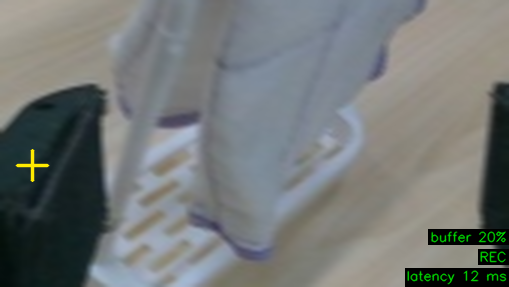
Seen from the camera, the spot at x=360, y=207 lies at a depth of 34.7 centimetres.
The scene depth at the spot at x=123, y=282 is 26.1 centimetres.
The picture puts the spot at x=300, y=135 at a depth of 23.0 centimetres.
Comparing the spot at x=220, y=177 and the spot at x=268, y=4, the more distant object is the spot at x=220, y=177.
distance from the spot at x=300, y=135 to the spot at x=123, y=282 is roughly 9.4 centimetres
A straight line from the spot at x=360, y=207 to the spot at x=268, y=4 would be 20.6 centimetres long.
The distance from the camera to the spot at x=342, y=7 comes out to 18.9 centimetres.
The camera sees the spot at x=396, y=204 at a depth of 35.5 centimetres.
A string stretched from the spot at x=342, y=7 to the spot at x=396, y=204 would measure 18.8 centimetres.
